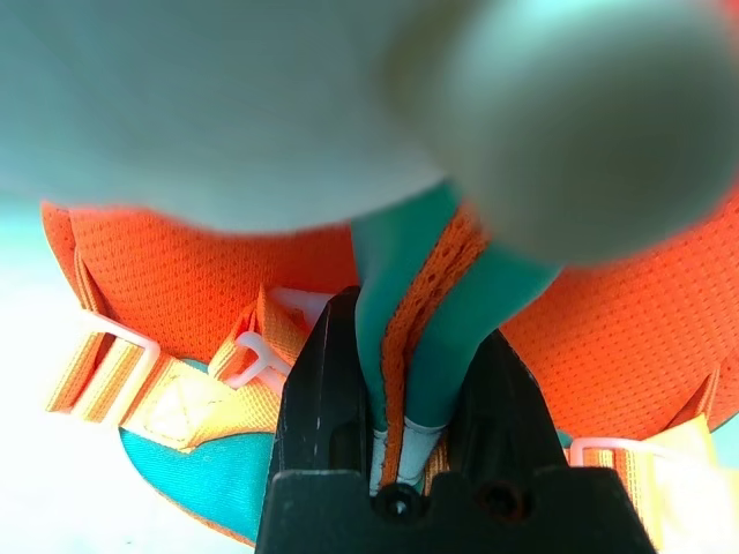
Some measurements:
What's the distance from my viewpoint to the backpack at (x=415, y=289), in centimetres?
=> Approximately 7.2 cm
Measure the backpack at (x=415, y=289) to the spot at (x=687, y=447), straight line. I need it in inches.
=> Approximately 4.3 in
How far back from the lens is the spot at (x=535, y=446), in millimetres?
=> Approximately 72 mm
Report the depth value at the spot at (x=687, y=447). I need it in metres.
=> Approximately 0.127 m
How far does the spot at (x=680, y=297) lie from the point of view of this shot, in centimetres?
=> Approximately 11.0 cm
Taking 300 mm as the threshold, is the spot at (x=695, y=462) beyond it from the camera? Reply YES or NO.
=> NO
